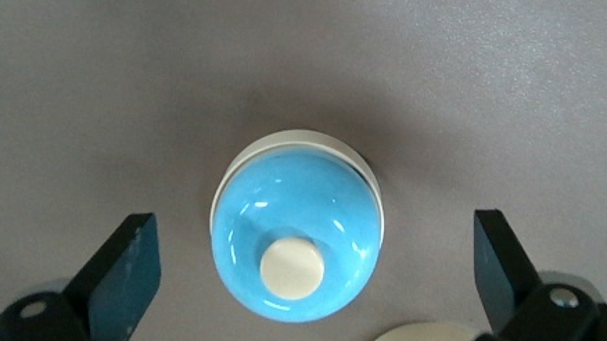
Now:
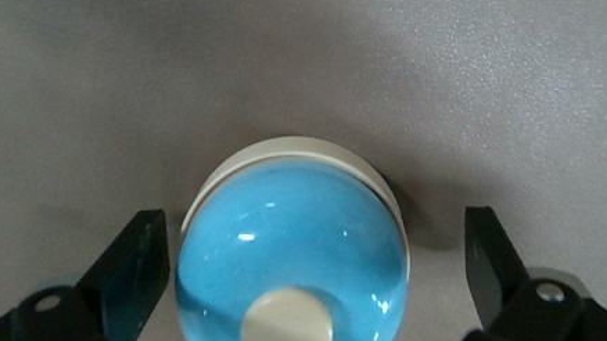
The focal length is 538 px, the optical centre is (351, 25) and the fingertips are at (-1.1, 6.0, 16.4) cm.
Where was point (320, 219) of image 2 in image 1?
[315, 191]
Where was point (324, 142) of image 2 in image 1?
[319, 133]
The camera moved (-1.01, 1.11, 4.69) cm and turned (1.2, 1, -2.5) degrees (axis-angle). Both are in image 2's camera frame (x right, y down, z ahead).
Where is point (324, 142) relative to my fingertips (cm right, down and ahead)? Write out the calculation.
Same point in image 1: (319, 133)
Lens distortion: small
Without the rotation = (319, 133) rotated by (-1.2, -1, 2.5) degrees = (304, 143)
Parallax in x = 304 - 324 = -20 px
Pixels from centre = 304 - 351 = -47 px
Depth = (focal length * move right - pixels from centre * move ahead) / parallax = (538 * (-1.01) - (-47) * 4.69) / (-20) = (-543.38 - (-220.43)) / (-20) = -322.95 / (-20) = 16.1 cm
Right of the camera = (x - centre x) * depth / focal length = (324 - 351) * 16.1 / 538 = -0.8 cm
Down from the camera = (y - centre y) * depth / focal length = (142 - 25) * 16.1 / 538 = 3.5 cm
Offset = (right, down, depth) - fingertips = (-0.8, 3.5, 16.1) - (-1.1, 6.0, 16.4) = (0.3, -2.5, -0.3) cm
Between the fingers? no
